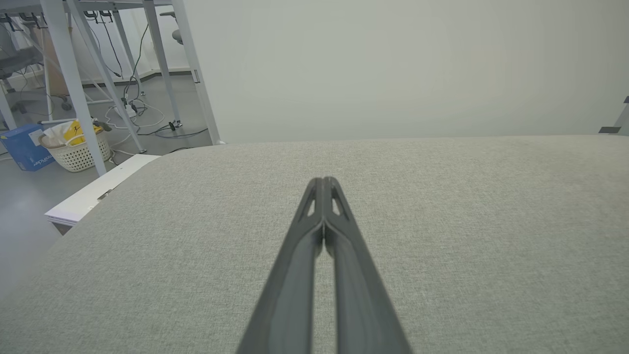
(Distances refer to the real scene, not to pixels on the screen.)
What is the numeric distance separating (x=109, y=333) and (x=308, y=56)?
2.009 feet

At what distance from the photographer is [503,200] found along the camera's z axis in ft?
0.95

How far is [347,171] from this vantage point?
0.36 m

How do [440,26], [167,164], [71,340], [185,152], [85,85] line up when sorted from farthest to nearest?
[85,85]
[440,26]
[185,152]
[167,164]
[71,340]

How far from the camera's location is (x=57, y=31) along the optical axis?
28.59 inches

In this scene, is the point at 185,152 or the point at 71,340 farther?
the point at 185,152

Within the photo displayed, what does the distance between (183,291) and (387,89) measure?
0.62m

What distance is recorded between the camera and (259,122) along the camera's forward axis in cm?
71.7

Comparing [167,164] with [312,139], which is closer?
[167,164]

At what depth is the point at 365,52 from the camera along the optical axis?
0.59 m

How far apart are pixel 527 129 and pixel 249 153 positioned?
76.9 cm

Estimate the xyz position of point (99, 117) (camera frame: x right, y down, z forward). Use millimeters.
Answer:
(-1681, -397, 1792)

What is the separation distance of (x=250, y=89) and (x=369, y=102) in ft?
1.09

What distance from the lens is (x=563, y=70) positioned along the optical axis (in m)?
0.57

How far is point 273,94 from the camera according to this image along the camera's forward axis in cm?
66.4

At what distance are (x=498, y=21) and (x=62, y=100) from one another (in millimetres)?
3194

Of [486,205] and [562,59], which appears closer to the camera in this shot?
[486,205]

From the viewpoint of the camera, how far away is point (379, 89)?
0.64 m

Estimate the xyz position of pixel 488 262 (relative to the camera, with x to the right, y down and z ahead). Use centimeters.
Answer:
(16.6, 9.0, 22.4)

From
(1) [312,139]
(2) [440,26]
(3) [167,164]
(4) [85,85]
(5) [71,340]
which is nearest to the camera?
(5) [71,340]

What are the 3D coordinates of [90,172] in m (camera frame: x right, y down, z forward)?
(-1.157, 0.024, 1.185)

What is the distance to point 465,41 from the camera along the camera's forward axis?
0.56 metres

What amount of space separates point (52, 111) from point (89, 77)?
28.73 inches
